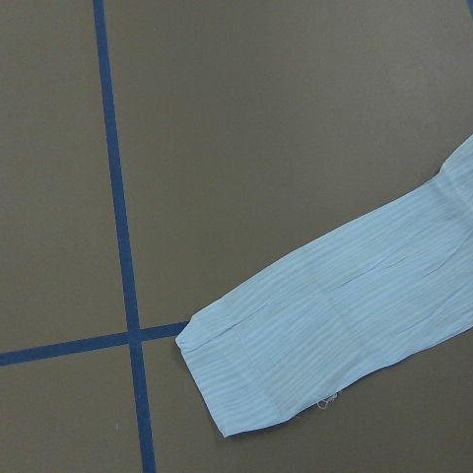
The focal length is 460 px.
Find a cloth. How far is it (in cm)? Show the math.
Pixel: (403, 278)
Edge pixels: (379, 209), (464, 329)
Apparent size = √((464 - 379)² + (329 - 209)²) = 147 px
Physical size ≈ 13.2 cm
Distance = focal length · physical size / apparent size = 460 · 13.2 / 147 = 41.3 cm
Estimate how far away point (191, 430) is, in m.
0.369
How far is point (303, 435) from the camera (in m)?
0.376
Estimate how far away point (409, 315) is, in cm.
40.7
